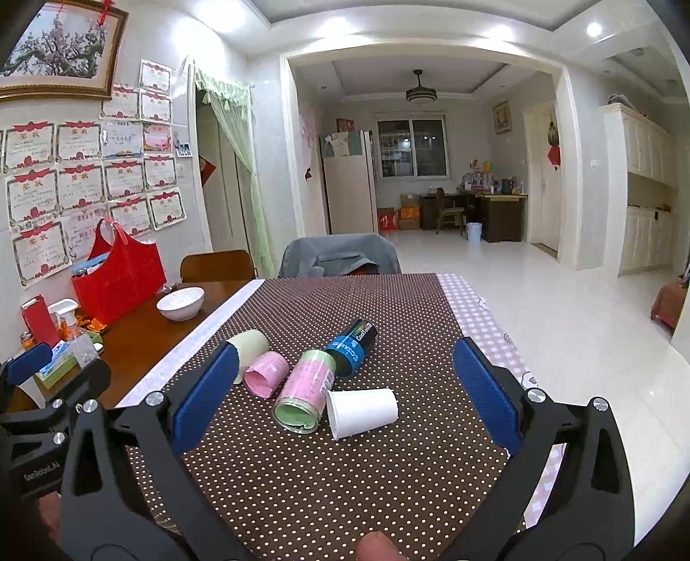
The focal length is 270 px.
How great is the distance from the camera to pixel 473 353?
0.092 metres

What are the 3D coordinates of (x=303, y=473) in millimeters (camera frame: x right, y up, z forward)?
(-54, -263, 264)

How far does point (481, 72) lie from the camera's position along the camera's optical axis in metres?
2.817

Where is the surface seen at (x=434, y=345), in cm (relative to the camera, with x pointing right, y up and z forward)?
(17.8, -15.6, 50.0)

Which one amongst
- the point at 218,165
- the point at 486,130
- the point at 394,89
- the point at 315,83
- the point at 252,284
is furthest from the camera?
the point at 486,130

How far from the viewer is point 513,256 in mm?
2978

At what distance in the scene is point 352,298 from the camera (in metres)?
0.750

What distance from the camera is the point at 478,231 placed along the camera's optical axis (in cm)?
363.5

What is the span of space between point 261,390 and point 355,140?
152.89 inches

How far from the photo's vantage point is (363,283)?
840 millimetres

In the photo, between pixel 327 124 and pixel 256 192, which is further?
pixel 327 124

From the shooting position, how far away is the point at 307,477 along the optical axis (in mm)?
259

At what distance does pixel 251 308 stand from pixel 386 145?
4818mm

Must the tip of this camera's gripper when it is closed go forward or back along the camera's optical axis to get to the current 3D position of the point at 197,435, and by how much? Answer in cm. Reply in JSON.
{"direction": "back", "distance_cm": 6.3}

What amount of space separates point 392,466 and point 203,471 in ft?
0.845

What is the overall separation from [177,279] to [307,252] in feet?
2.745

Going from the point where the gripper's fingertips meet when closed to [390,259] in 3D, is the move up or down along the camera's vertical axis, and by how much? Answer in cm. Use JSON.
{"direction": "up", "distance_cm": 7.0}

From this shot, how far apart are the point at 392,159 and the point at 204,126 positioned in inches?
143.05

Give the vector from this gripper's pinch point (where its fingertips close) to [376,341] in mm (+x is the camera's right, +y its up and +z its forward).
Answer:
(63, -119, 416)

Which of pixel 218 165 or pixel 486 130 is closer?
pixel 218 165

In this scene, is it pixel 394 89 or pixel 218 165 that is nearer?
pixel 218 165

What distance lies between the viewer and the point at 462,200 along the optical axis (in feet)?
14.569

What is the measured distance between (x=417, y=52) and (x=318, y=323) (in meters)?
2.822

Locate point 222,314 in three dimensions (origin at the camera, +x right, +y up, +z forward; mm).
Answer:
(-365, -138, 718)

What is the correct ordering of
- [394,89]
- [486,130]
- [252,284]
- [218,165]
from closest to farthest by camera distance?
1. [252,284]
2. [218,165]
3. [394,89]
4. [486,130]

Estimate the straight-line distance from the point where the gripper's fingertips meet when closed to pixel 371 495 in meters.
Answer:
0.252

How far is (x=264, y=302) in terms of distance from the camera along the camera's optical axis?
2.532 feet
